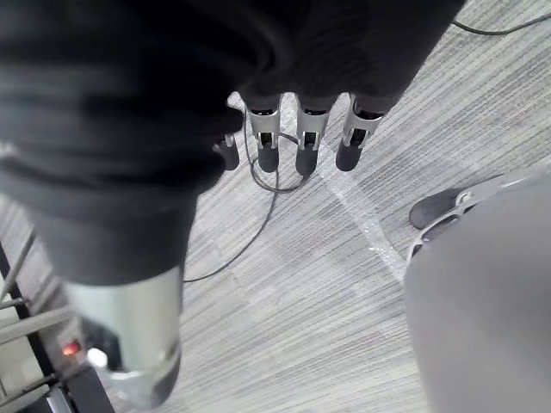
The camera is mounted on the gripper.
From where this photo was taken, how far away is the surface at (284, 215)?
=> 26.0 inches.
depth from camera for the surface at (368, 390)
=> 24.6 inches.
What distance is the surface at (337, 243) from the camera at?
=> 24.1 inches.
Find how much deeper the surface at (502, 356) is than the surface at (119, 83) in this image.
=> 3.2 inches.
Is the surface at (537, 140) at less than 8.4 inches from the camera?
=> No.
Please compute the straight-line distance between the surface at (368, 390) and the surface at (537, 140).
=> 24.5 inches.
